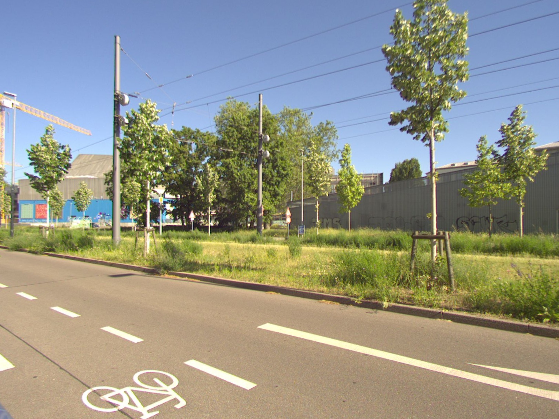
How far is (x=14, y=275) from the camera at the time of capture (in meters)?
9.99

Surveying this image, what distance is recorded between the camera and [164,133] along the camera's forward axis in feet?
43.0

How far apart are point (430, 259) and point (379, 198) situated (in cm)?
3557

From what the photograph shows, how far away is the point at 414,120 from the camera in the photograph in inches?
278

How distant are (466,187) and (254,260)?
1167 inches

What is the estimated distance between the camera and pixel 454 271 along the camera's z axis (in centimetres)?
655

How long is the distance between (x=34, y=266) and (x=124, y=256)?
2.78 m

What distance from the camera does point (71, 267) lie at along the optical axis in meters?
11.8

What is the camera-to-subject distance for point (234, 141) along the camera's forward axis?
4897cm

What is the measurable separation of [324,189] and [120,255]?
1212 cm

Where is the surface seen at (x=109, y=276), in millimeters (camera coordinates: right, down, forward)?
(-4587, 1745, 9744)

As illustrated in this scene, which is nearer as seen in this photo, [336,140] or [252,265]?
[252,265]

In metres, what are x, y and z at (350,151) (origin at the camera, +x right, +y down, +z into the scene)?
(6.96, -5.56, 36.42)

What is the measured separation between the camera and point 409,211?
1520 inches

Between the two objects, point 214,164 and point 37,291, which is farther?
point 214,164

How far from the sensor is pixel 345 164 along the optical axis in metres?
36.5

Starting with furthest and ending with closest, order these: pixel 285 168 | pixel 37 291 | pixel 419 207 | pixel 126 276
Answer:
pixel 285 168 → pixel 419 207 → pixel 126 276 → pixel 37 291

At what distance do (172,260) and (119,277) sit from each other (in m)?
1.46

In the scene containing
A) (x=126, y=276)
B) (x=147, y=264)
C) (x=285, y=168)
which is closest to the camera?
(x=126, y=276)

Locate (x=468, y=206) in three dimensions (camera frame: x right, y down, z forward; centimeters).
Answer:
(1775, -22, 3472)

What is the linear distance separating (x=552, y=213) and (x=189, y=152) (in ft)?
152

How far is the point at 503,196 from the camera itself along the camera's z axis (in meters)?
28.3
